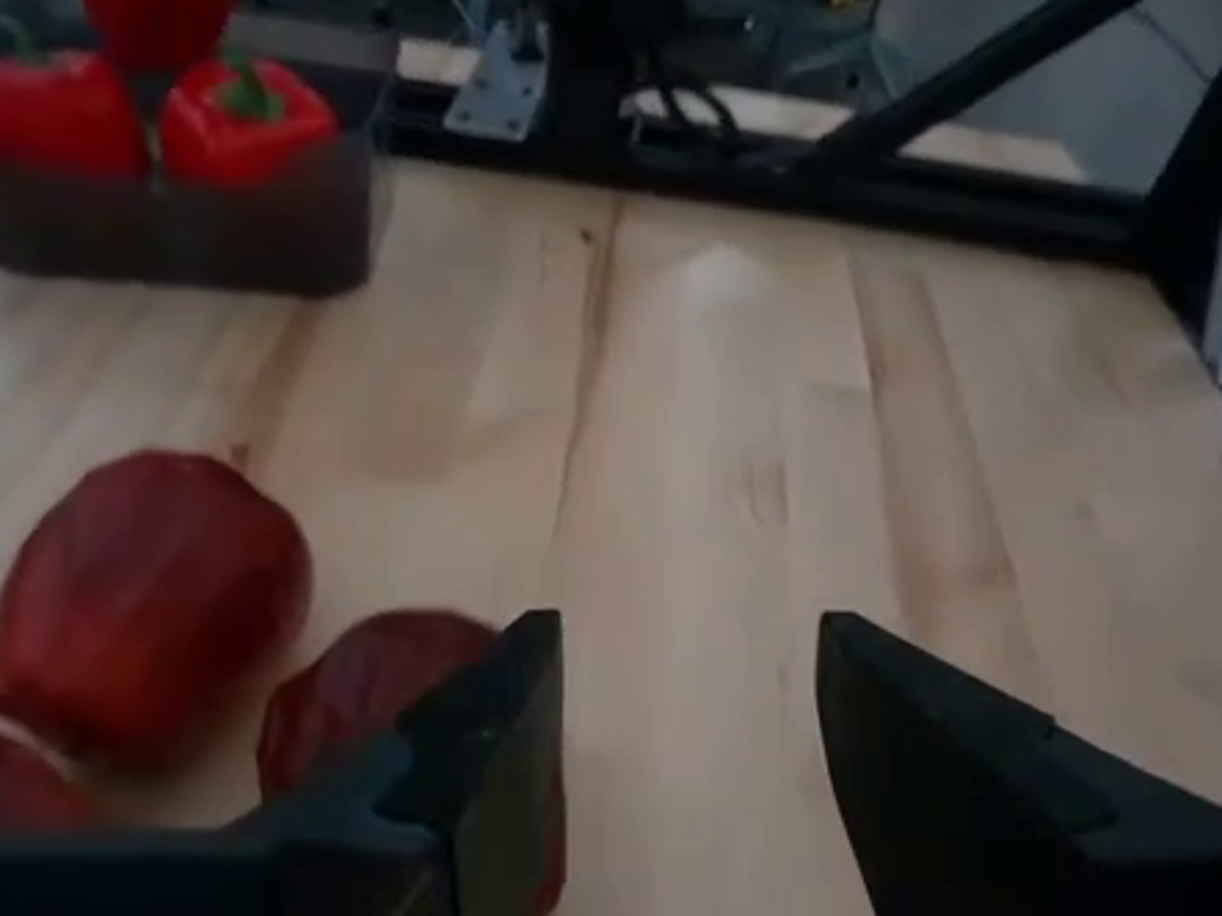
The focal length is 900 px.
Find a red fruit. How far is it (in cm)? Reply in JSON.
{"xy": [153, 605], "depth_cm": 23.3}
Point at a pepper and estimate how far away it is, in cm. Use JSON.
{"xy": [244, 114], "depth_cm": 39.1}
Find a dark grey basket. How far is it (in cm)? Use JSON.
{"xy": [279, 235], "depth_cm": 41.6}
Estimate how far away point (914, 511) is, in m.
0.38
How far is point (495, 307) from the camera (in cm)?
44.7
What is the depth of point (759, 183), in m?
0.54
